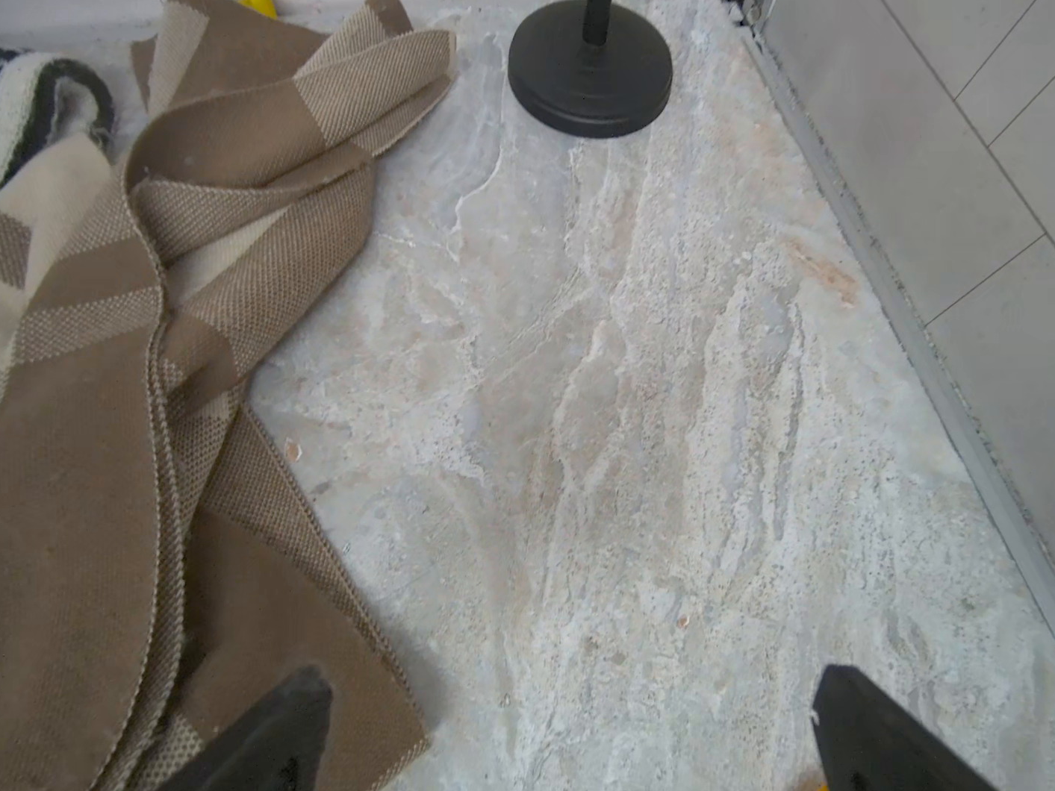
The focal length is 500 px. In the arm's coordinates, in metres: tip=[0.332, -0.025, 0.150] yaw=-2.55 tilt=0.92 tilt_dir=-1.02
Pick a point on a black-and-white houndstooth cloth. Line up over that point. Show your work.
Black-and-white houndstooth cloth: at (19, 110)
Going straight down, the gripper lands at: (558, 671)
Error right in the image ≈ -0.321 m
Error up in the image ≈ 0.271 m
Image right, in the arm's axes = (cos(yaw), sin(yaw)) = (cos(-2.55), sin(-2.55)) = (-0.830, -0.558)
Image up, in the arm's axes = (-sin(yaw), cos(yaw)) = (0.558, -0.830)
Move = error right * image right + error up * image up = -0.321 * (-0.830, -0.558) + 0.271 * (0.558, -0.830) = (0.418, -0.046) m
Goal = tip + move = (0.332, -0.025) + (0.418, -0.046) = (0.750, -0.071) m
Distance to move = sqrt(0.418^2 + (-0.046)^2) = 0.421 m
Lined up before the move (within 0.02 m)? 0.421 >= 0.02, so no
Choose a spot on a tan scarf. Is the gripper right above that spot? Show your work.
Tan scarf: at (113, 580)
Going straight down, the gripper lands at: (558, 671)
Error right in the image ≈ -0.181 m
Error up in the image ≈ 0.030 m
Image right, in the arm's axes = (cos(yaw), sin(yaw)) = (cos(-2.55), sin(-2.55)) = (-0.830, -0.558)
Image up, in the arm's axes = (-sin(yaw), cos(yaw)) = (0.558, -0.830)
Move = error right * image right + error up * image up = -0.181 * (-0.830, -0.558) + 0.030 * (0.558, -0.830) = (0.167, 0.076) m
Goal = tip + move = (0.332, -0.025) + (0.167, 0.076) = (0.499, 0.051) m
Distance to move = sqrt(0.167^2 + 0.076^2) = 0.183 m
Lined up (within 0.02 m)? 0.183 >= 0.02, so no
